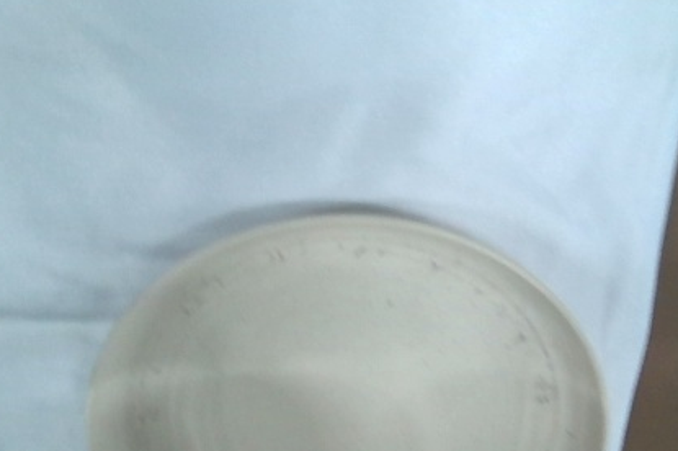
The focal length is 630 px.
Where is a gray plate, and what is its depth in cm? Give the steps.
Position in the image: (388, 368)
Opposite edges: (89, 397), (605, 403)
Apparent size = sqrt((605 - 89)^2 + (403 - 397)^2) = 516 px
Physical size: about 23.3 cm
Depth = focal length * physical size / apparent size = 630 * 23.3 / 516 = 28.4 cm
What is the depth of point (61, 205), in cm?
25.5
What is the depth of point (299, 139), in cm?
24.5
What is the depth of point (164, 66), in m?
0.232
